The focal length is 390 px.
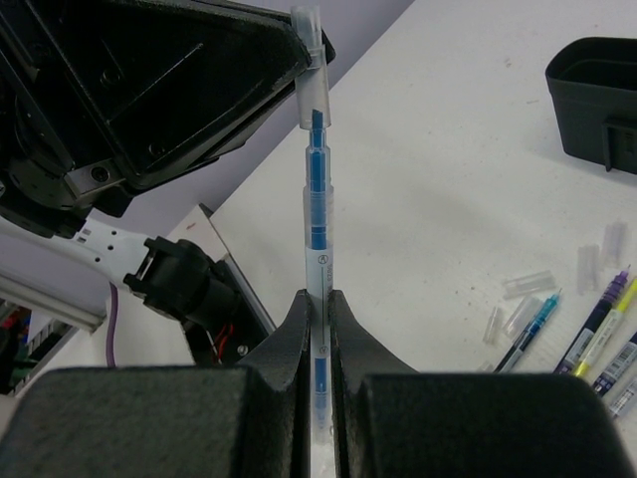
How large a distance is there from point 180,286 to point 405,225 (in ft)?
0.901

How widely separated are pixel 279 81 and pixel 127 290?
411 mm

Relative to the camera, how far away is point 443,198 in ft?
1.493

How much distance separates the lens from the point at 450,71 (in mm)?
569

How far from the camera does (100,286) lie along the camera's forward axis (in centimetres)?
74.2

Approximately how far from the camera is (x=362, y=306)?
0.441m

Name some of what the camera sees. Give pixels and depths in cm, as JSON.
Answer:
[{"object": "pen", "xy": [317, 199], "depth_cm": 12.4}]

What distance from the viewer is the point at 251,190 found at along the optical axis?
27.73 inches

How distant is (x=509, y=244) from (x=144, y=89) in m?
0.350

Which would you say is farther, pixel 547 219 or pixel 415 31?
pixel 415 31

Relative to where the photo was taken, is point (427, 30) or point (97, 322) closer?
point (427, 30)

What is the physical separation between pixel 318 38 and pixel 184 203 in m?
0.698

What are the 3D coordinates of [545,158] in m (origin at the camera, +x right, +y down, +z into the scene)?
(0.230, -0.090, 0.407)

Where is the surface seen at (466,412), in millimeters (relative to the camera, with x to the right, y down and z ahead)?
(11, 14, 32)

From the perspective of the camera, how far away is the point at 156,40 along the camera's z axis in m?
0.123

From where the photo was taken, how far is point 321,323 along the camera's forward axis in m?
0.134

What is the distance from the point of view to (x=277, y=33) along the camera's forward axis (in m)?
0.103

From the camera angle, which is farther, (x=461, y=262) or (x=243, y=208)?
(x=243, y=208)
